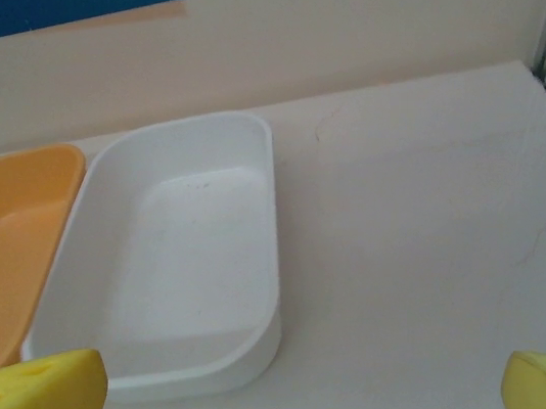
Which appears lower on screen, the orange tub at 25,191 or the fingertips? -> The fingertips
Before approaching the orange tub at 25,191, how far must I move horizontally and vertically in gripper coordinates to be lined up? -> Left by 28.1 cm, then down by 7.6 cm
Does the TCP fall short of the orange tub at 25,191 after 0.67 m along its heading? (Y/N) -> N
